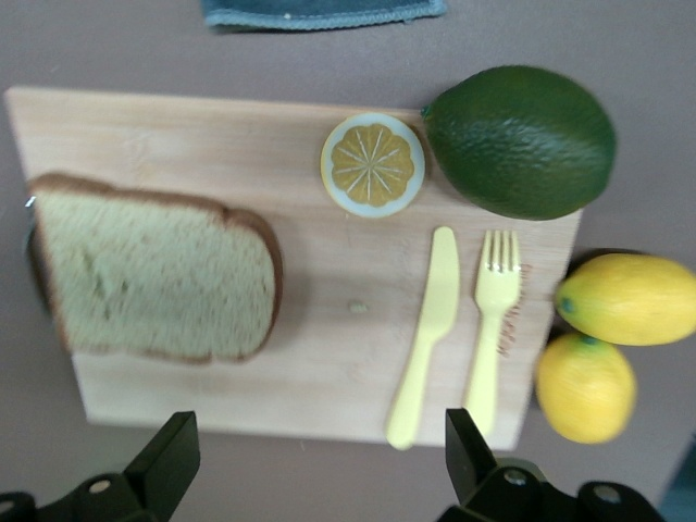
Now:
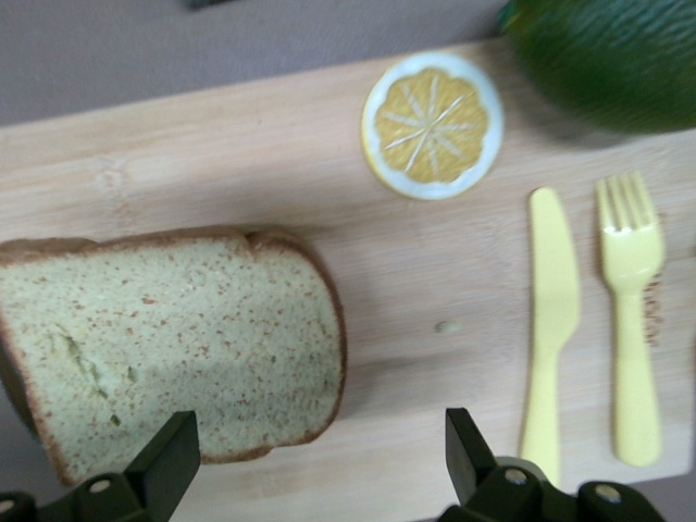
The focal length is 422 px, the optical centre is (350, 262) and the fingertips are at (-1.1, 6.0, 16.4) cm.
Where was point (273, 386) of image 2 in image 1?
[222, 318]
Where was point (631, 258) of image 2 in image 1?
[498, 291]
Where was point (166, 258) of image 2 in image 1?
[163, 214]
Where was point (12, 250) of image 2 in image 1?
[57, 183]
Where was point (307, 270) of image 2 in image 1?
[260, 246]
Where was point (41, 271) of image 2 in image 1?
[74, 202]
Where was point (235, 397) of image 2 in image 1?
[194, 319]
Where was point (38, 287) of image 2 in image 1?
[70, 212]
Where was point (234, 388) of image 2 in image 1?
[194, 313]
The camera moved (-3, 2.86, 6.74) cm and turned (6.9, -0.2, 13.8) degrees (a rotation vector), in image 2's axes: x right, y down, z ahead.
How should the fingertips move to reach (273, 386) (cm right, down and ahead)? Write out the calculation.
Same point in image 1: (222, 318)
Lens distortion: small
Without the rotation = (222, 318) rotated by (-6.9, 0.2, -13.8) degrees = (244, 400)
Disparity in x = 244 - 273 = -29 px
Pixels from centre = 244 - 350 = -106 px
Depth = (focal length * move right - pixels from centre * move ahead) / disparity = (422 * (-3) - (-106) * 6.74) / (-29) = (-1266 - (-714.44)) / (-29) = -551.56 / (-29) = 19.0 cm
Right of the camera = (x - centre x) * depth / focal length = (273 - 350) * 19.0 / 422 = -3.5 cm
Down from the camera = (y - centre y) * depth / focal length = (386 - 262) * 19.0 / 422 = 5.6 cm
Offset = (right, down, depth) - fingertips = (-3.5, 5.6, 19.0) - (-1.1, 6.0, 16.4) = (-2.4, -0.4, 2.6) cm
Between the fingers? no
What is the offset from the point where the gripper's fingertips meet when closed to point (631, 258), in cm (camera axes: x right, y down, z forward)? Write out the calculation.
Same point in image 1: (498, 291)
Lens distortion: small
Without the rotation = (498, 291) rotated by (-6.9, 0.2, -13.8) degrees = (510, 305)
Disparity in x = 510 - 631 = -121 px
Pixels from centre = 510 - 350 = 160 px
Depth = (focal length * move right - pixels from centre * move ahead) / disparity = (422 * (-3) - 160 * 6.74) / (-121) = (-1266 - 1078.4) / (-121) = -2344.4 / (-121) = 19.4 cm
Right of the camera: about 13.1 cm
Down from the camera: about -0.2 cm
Offset = (right, down, depth) - fingertips = (13.1, -0.2, 19.4) - (-1.1, 6.0, 16.4) = (14.2, -6.2, 3.0) cm
Between the fingers? no
